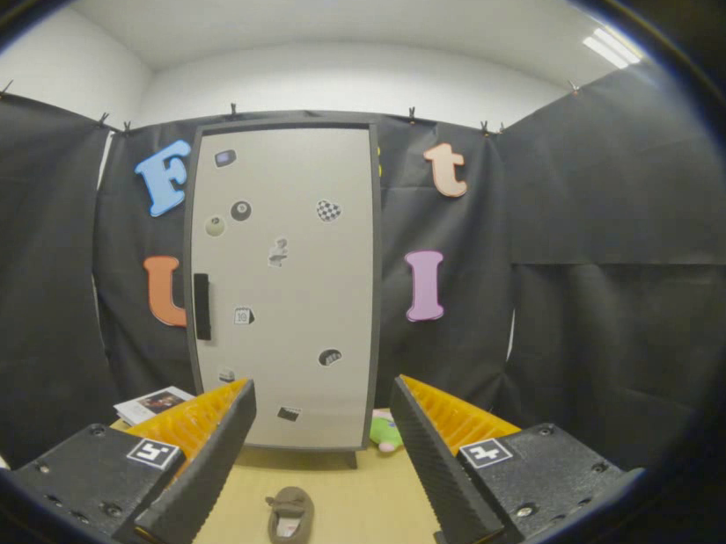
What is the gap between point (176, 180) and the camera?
0.923 metres

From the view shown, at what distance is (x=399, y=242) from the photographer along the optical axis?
1139 millimetres

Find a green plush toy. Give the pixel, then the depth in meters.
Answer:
[385,433], 0.689 meters

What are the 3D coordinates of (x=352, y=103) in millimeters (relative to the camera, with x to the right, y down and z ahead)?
(-13, -952, 1160)

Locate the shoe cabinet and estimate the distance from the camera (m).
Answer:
(283, 286), 0.524 m

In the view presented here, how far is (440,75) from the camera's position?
1247mm

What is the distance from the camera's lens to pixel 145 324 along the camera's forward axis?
0.857 m

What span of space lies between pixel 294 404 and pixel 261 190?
523 mm

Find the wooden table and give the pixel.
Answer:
(363, 505)

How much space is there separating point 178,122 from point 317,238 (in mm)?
1088

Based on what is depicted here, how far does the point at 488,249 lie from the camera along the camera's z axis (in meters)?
1.171

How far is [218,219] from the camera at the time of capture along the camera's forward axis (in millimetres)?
501

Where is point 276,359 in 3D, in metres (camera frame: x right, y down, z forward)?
(-0.169, 0.206, 0.529)

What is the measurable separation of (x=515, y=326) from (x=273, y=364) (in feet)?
3.560

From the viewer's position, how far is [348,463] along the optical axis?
636 mm

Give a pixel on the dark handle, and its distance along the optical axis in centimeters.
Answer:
[201, 306], 49.2 centimeters

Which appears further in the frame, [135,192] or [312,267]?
[135,192]

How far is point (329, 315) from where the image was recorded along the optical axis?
1.769 feet

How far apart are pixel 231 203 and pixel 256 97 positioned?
3.672ft

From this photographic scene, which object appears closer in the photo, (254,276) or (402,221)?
(254,276)

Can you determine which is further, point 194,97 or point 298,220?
point 194,97
